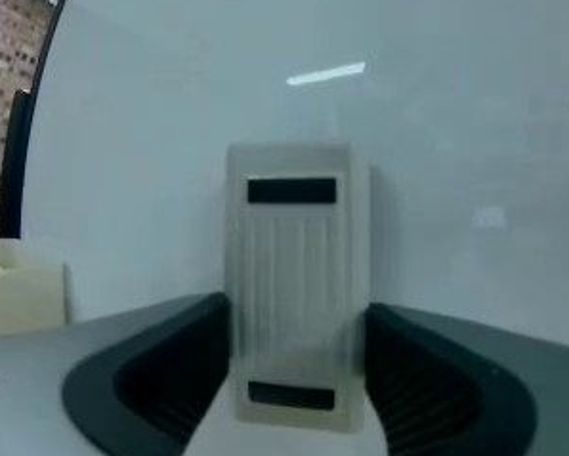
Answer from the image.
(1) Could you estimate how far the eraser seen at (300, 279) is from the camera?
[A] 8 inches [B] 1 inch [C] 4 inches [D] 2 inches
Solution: [C]
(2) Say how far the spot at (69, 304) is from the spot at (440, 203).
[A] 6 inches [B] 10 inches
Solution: [B]
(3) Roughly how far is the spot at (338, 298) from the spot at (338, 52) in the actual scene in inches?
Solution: 4 inches.
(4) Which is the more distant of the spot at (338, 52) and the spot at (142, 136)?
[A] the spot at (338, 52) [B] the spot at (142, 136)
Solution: [B]
